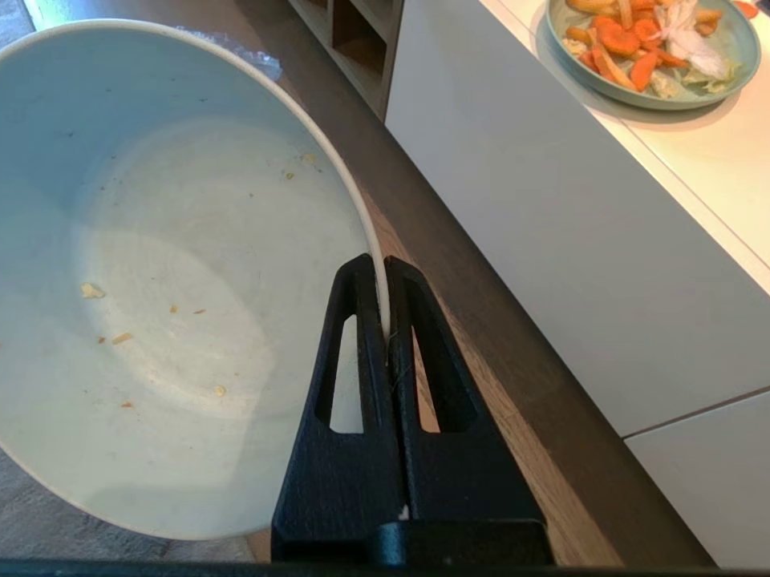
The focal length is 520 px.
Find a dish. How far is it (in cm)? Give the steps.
Location: (698, 34)
Endpoints: (556, 54), (759, 54)
Apparent span = 759 - 556 = 203 px
Physical span: about 18.8 cm
Depth = focal length * physical span / apparent span = 520 * 18.8 / 203 = 48.2 cm
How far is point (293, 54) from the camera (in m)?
1.084
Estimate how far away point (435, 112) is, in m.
0.701
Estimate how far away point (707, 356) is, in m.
0.474
